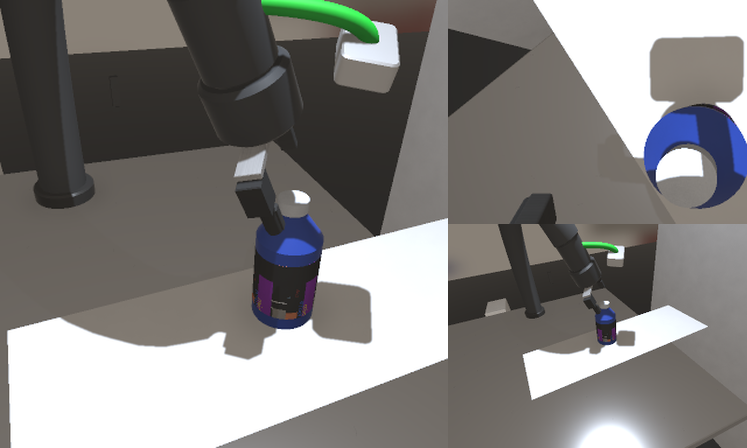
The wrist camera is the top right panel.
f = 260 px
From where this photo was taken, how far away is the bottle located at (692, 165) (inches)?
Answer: Roughly 4.6 in.
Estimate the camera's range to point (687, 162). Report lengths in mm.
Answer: Roughly 119 mm.
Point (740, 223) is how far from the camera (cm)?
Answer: Roughly 23.2 cm.
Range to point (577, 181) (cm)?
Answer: Roughly 31.3 cm.
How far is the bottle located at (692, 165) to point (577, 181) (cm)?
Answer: Roughly 21.4 cm.
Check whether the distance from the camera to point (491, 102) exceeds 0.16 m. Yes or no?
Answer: Yes.
